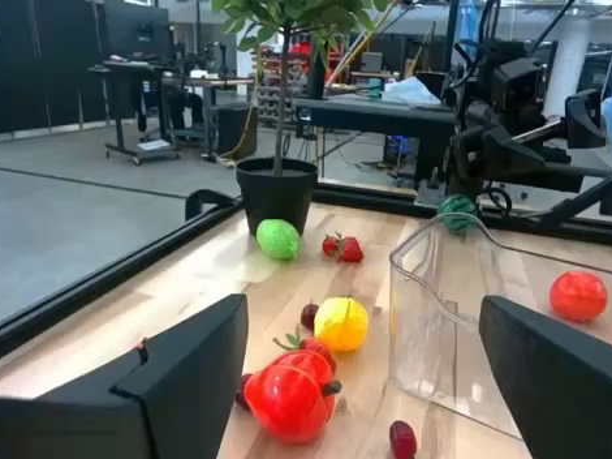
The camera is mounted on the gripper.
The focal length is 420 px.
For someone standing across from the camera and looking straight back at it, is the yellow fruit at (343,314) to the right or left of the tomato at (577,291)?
Right.
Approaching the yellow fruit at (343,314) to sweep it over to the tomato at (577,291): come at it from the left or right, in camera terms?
Left.
